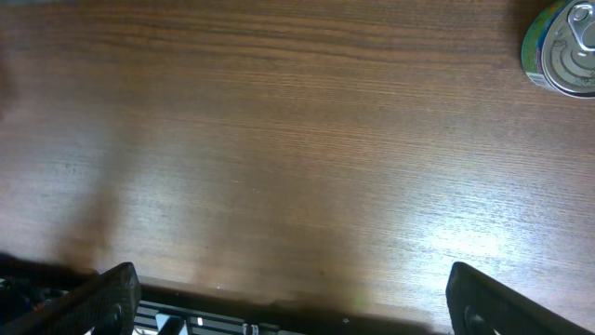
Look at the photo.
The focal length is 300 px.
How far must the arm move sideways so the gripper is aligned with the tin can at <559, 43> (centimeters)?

right 18.6

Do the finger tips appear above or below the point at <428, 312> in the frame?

above

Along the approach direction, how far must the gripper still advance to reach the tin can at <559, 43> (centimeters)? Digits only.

15.9

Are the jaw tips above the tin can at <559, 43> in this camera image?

no

